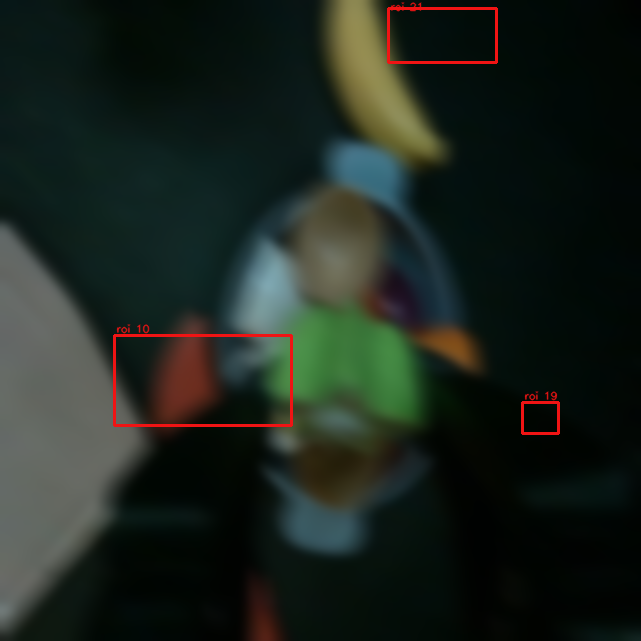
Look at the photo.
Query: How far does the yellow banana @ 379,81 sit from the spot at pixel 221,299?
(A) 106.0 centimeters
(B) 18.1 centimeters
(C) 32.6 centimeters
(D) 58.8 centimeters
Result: B
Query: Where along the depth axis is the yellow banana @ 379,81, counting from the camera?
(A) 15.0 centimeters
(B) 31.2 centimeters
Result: B
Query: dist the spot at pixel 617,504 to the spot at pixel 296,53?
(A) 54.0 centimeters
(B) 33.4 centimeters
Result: B
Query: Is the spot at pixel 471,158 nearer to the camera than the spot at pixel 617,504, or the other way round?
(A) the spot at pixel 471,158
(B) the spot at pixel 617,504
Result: B
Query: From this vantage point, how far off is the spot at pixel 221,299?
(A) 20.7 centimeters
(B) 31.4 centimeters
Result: B
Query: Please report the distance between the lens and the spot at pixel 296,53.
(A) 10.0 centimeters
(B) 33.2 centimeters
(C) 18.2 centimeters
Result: B
